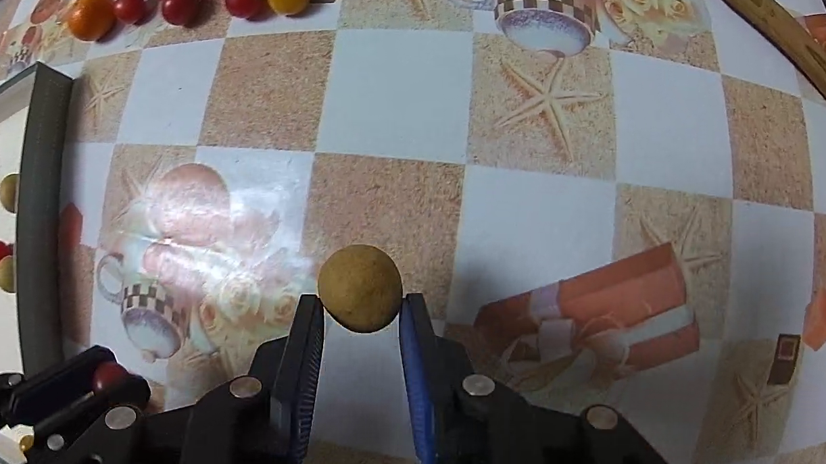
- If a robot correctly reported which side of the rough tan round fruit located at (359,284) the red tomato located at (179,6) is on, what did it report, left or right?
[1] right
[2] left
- 2
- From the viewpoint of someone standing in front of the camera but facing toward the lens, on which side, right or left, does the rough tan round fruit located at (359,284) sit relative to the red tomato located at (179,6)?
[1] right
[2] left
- 2
